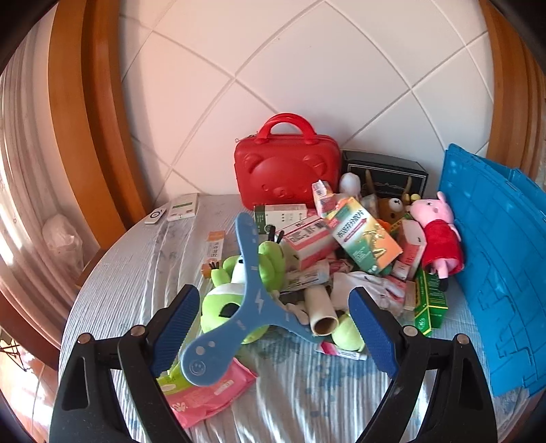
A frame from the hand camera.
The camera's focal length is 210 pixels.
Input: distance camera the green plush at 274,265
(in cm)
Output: 35.0 cm
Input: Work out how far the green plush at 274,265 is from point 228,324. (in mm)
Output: 146 mm
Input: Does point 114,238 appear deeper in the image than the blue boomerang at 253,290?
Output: yes
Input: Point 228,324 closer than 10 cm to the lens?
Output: no
